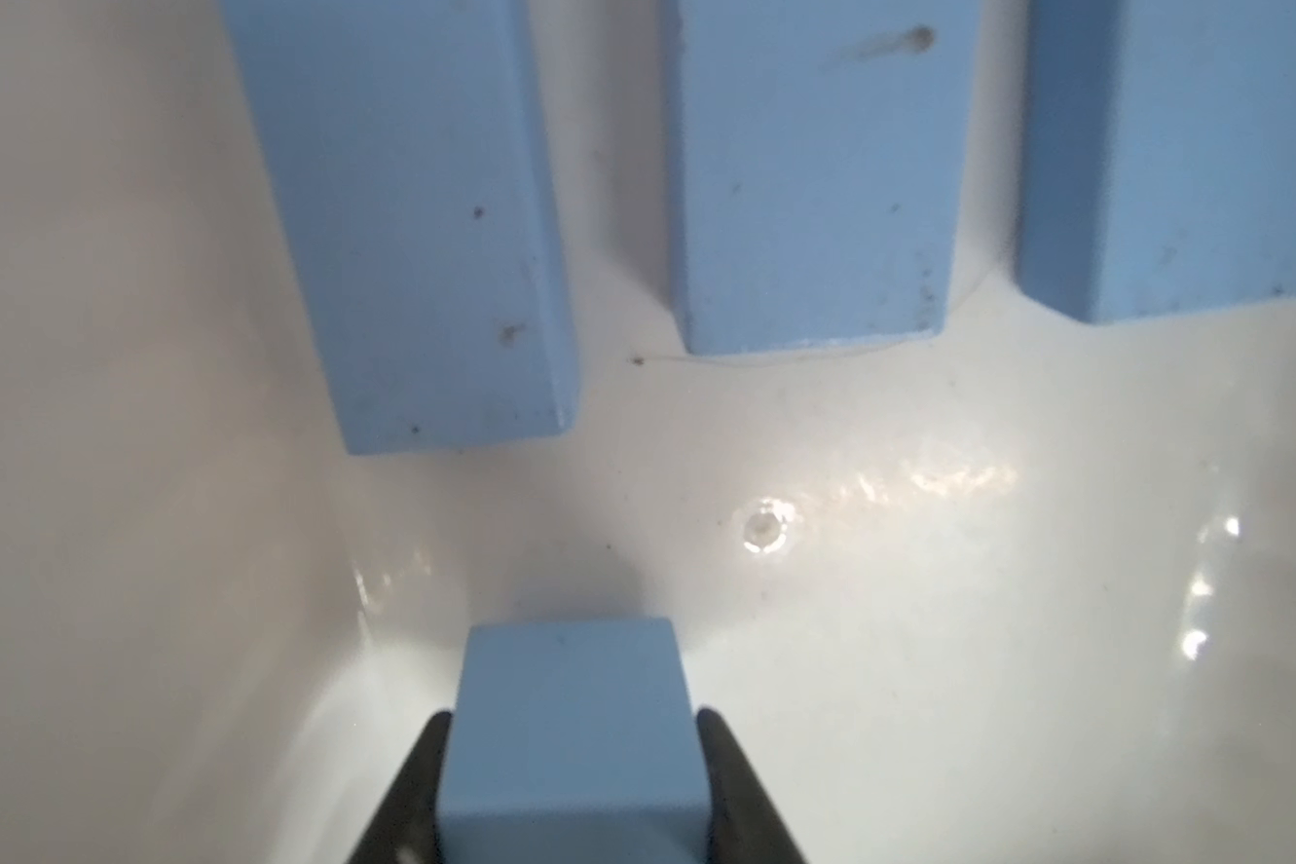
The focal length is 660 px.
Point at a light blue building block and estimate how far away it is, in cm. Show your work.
Position in the image: (574, 773)
Edge pixels: (442, 776), (706, 776)
Size in pixels = 706 - 442 = 264 px
Real size ≈ 3.1 cm
Distance = focal length · real size / size in pixels = 660 · 3.1 / 264 = 7.8 cm
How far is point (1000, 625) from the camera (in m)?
0.101
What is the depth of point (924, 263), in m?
0.069
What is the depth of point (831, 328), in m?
0.072
